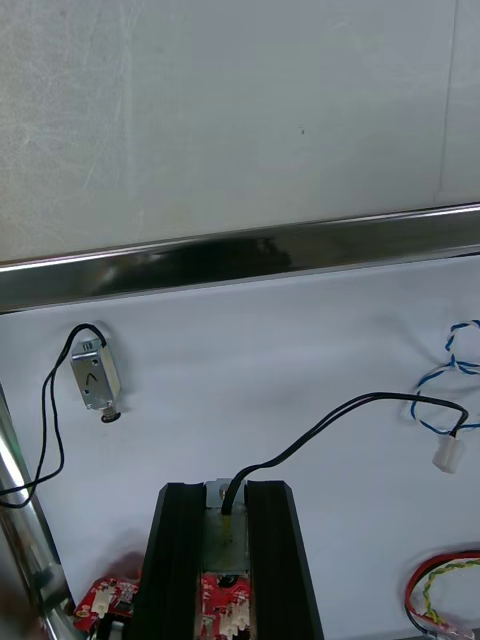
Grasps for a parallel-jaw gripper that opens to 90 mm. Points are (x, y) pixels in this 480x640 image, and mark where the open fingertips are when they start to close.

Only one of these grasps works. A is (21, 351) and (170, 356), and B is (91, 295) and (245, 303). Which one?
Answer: A

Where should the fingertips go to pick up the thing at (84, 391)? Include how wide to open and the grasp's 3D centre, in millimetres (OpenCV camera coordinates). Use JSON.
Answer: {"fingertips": [[49, 376], [147, 363]], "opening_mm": 34, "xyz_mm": [-46, 20, 136]}

